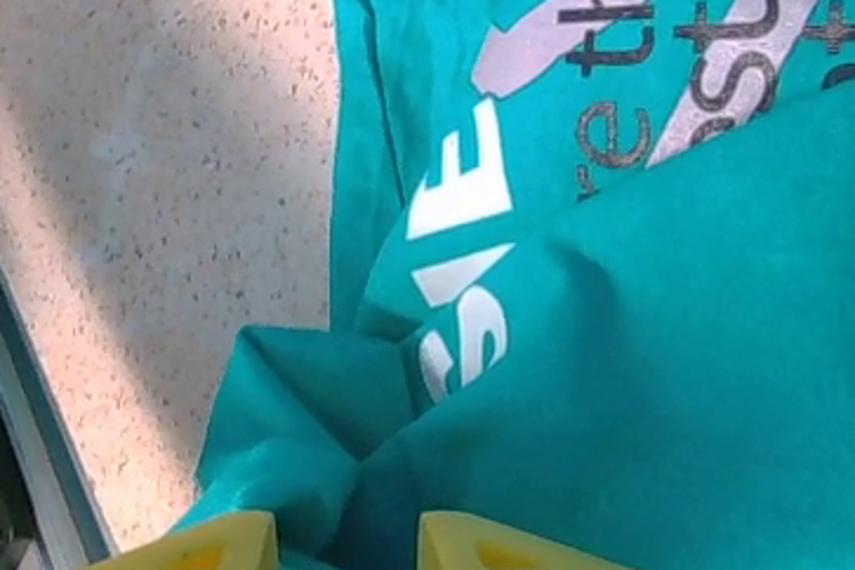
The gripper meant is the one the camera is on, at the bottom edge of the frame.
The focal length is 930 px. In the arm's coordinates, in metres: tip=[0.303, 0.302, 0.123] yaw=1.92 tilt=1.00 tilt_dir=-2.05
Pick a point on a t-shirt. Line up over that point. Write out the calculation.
T-shirt: at (754, 349)
Spot straight below the gripper: (658, 508)
Offset right in the picture ≈ 0.016 m
Offset up in the picture ≈ 0.023 m
Picture right, in the arm's axes = (cos(yaw), sin(yaw)) = (cos(1.92), sin(1.92)) = (-0.342, 0.940)
Picture up, in the arm's axes = (-sin(yaw), cos(yaw)) = (-0.940, -0.342)
Move = offset right × picture right + offset up × picture up = 0.016 × (-0.342, 0.940) + 0.023 × (-0.940, -0.342) = (-0.027, 0.007) m
Goal = tip + move = (0.303, 0.302) + (-0.027, 0.007) = (0.276, 0.309) m
Distance to move = √((-0.027)² + 0.007²) = 0.028 m
Lined up to begin with (within 0.02 m)? 0.028 ≥ 0.02, so no
